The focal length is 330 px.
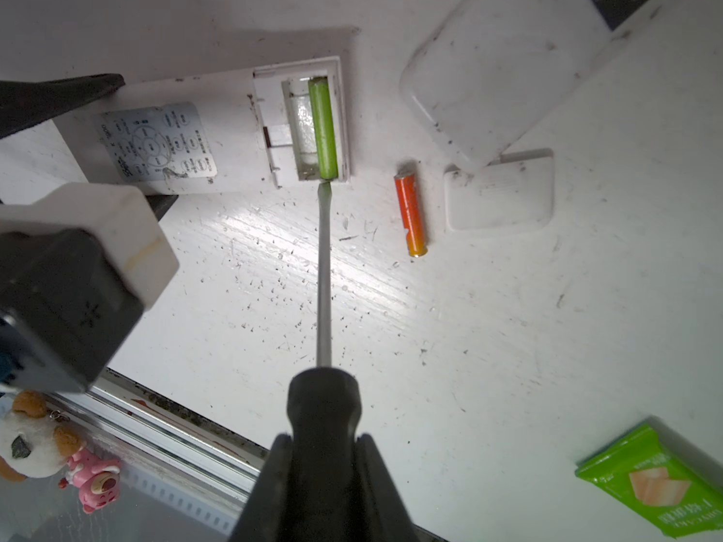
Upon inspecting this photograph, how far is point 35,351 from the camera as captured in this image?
0.204 ft

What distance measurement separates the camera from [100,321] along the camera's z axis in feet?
0.241

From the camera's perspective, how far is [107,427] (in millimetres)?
306

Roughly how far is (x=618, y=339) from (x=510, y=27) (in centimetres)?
16.4

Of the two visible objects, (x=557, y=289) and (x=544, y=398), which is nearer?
(x=557, y=289)

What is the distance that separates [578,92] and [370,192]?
0.324 feet

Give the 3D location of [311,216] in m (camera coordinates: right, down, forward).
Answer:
(-0.030, -0.030, 0.188)

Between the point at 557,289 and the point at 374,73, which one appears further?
the point at 557,289

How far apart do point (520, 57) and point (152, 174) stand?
180mm

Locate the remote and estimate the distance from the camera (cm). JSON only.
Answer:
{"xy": [213, 128], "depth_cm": 15.2}

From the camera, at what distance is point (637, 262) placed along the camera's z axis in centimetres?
18.0

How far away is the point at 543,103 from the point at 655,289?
0.373 ft

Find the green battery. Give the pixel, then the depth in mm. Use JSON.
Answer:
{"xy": [323, 128], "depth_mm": 150}

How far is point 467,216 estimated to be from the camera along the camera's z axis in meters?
0.173

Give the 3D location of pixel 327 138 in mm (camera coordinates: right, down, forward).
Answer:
(-17, -59, 153)

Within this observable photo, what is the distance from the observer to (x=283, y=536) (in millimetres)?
56

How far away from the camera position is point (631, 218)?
17.1 cm

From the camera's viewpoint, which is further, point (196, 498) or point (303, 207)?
point (196, 498)

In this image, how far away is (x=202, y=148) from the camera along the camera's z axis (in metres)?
0.157
